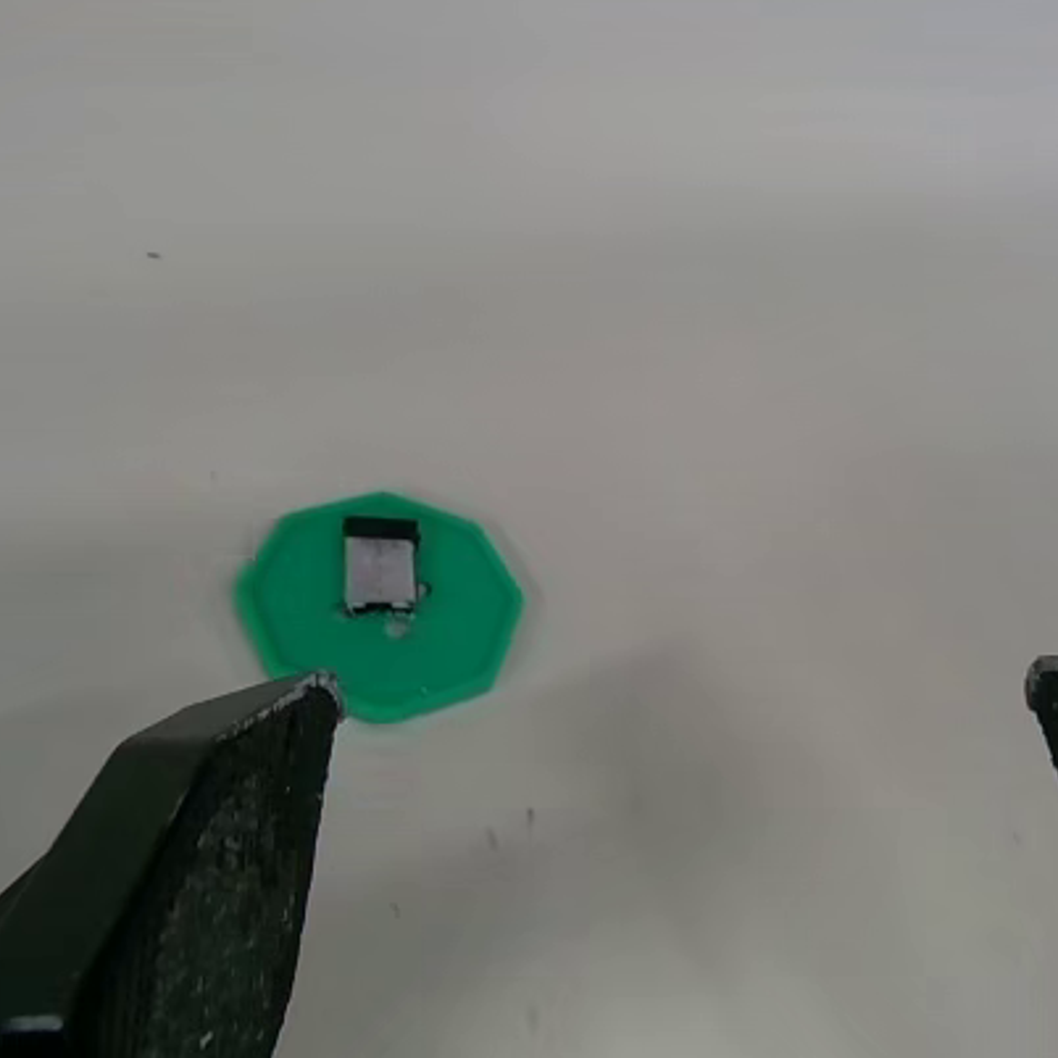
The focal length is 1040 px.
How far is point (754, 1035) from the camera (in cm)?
14.5
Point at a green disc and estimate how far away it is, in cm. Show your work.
Position in the image: (380, 606)
Edge pixels: (264, 545), (502, 664)
Apparent size = sqrt((502 - 264)^2 + (664 - 545)^2) = 266 px
Actual size: about 4.7 cm
Depth = focal length * actual size / apparent size = 1040 * 4.7 / 266 = 18.4 cm
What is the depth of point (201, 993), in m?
0.068
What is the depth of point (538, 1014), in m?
0.141
